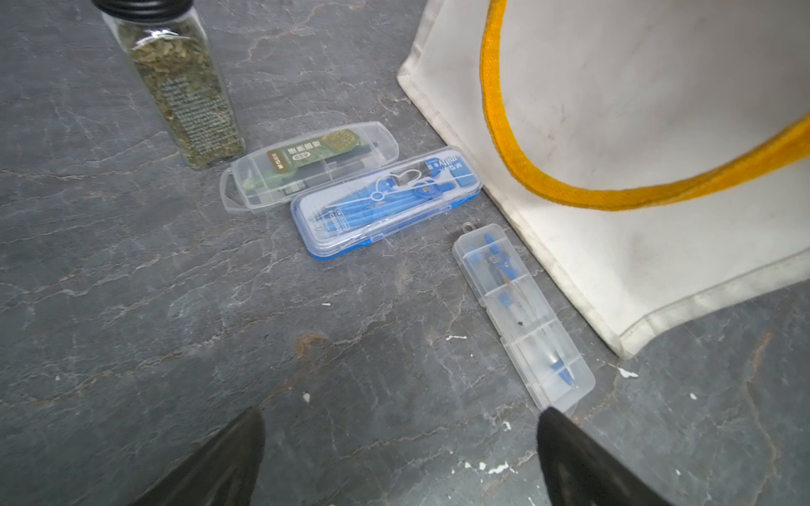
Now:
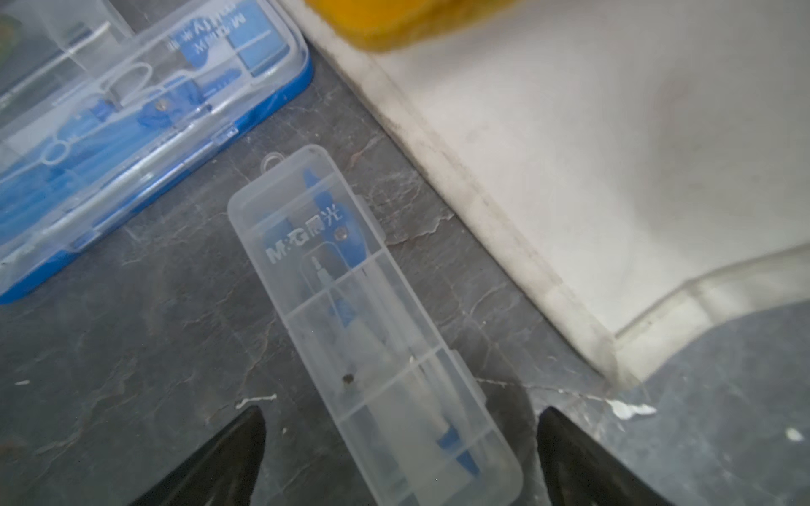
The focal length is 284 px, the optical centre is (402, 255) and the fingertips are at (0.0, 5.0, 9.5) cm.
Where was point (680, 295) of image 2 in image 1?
[642, 321]
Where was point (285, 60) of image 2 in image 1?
[475, 186]
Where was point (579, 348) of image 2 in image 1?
[604, 339]
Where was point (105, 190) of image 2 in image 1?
[396, 218]
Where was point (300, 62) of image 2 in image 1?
[479, 188]
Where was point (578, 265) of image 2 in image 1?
[600, 302]
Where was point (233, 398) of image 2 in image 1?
[444, 334]
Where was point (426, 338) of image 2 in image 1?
[550, 314]
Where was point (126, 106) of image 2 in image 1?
[405, 185]
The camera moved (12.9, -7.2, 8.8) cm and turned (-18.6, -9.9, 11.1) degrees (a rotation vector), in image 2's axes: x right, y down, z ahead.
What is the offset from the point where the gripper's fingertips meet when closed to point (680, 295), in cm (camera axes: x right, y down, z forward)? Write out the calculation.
Match in image 1: (642, 321)
Lens distortion: small
Without the rotation = (642, 321) rotated by (18.6, 9.9, -11.1) degrees = (744, 169)
Parallax in y = 169 - 295 = -126 px
Pixels from centre = 169 - 255 = -86 px
Depth = (focal length * move down - pixels from centre * move ahead) / parallax = (284 * (-7.2) - (-86) * 8.8) / (-126) = (-2044.8 - (-756.8)) / (-126) = -1288 / (-126) = 10.2 cm
Right of the camera = (x - centre x) * depth / focal length = (680 - 402) * 10.2 / 284 = 10.0 cm
Down from the camera = (y - centre y) * depth / focal length = (295 - 255) * 10.2 / 284 = 1.4 cm
From the fingertips = (right, down, depth) - fingertips = (10.0, 1.4, 10.2) - (0.0, 5.0, 9.5) = (10.0, -3.6, 0.7) cm
Between the fingers? no
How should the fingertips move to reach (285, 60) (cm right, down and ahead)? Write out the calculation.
Match in image 1: (475, 186)
Lens distortion: small
Without the rotation = (475, 186) rotated by (18.6, 9.9, -11.1) degrees = (519, 45)
Parallax in x = 519 - 285 = 234 px
Pixels from centre = 519 - 402 = 117 px
Depth = (focal length * move right - pixels from centre * move ahead) / parallax = (284 * 12.9 - 117 * 8.8) / 234 = (3663.6 - 1029.6) / 234 = 2634 / 234 = 11.3 cm
Right of the camera: about -4.6 cm
Down from the camera: about -7.3 cm
From the fingertips = (right, down, depth) - fingertips = (-4.6, -7.3, 11.3) - (0.0, 5.0, 9.5) = (-4.6, -12.3, 1.8) cm
Between the fingers? no
